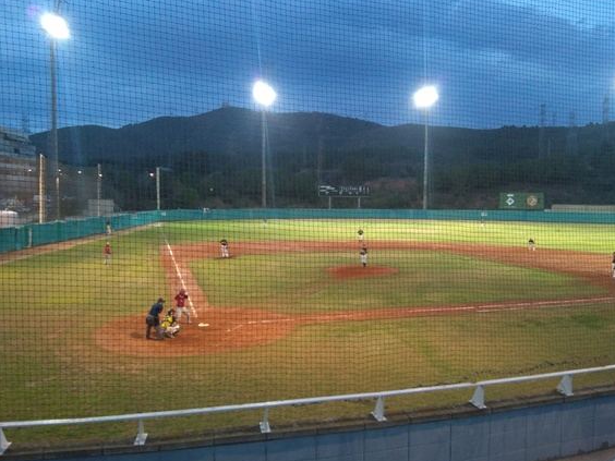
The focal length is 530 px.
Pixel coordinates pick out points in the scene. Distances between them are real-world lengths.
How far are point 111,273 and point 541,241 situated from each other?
77.7 feet

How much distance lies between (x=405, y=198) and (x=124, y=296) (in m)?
31.6

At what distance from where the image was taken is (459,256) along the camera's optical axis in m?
23.7

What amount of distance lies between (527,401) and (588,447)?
953 mm

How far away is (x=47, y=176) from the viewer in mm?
25107

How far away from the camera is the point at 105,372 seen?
8095 millimetres

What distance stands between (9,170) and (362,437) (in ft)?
62.3

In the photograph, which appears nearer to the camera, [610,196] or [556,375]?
[556,375]

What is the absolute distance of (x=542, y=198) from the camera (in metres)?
38.8

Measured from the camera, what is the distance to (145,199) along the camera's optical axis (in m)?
39.5

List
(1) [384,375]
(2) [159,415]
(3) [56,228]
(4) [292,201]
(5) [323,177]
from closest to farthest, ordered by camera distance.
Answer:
(2) [159,415]
(1) [384,375]
(3) [56,228]
(5) [323,177]
(4) [292,201]

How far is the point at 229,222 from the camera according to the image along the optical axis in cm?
4752

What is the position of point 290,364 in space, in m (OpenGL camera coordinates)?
(-0.27, -2.13, -8.47)

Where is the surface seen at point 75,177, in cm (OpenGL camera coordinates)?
(-1274, 294, -2943)

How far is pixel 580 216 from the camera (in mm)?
40996

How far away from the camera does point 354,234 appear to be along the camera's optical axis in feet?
119

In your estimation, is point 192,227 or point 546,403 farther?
point 192,227

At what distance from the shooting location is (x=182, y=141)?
763 inches

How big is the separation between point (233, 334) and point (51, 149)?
1444 centimetres

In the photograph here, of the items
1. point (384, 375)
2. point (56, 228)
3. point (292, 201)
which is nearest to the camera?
point (384, 375)

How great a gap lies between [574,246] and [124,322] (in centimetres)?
2426

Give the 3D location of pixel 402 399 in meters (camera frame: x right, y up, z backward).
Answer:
(1.24, -2.20, -6.91)

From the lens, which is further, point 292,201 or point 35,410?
point 292,201
